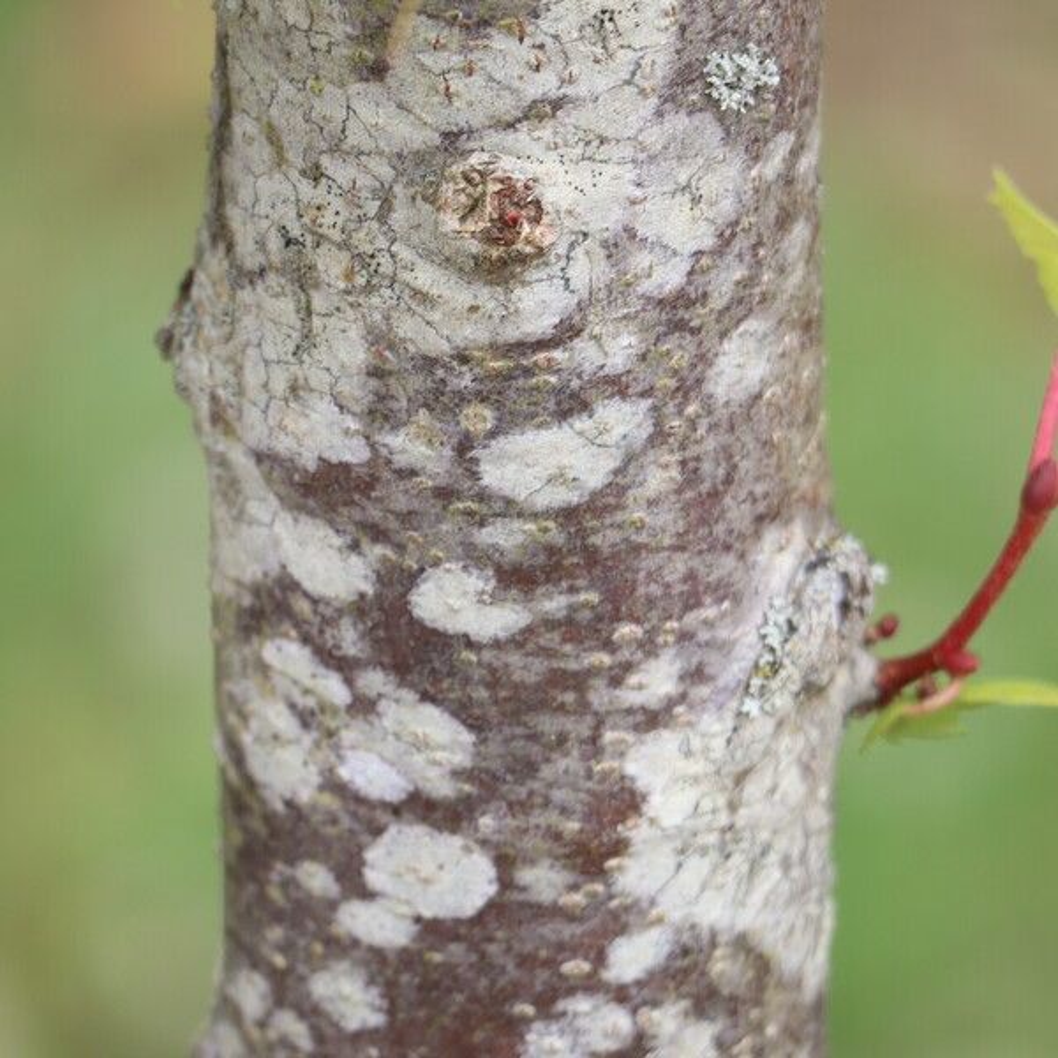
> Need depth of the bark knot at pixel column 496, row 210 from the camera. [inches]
Roughly 12.1 inches
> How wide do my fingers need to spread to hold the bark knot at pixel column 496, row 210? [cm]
Roughly 1.5 centimeters
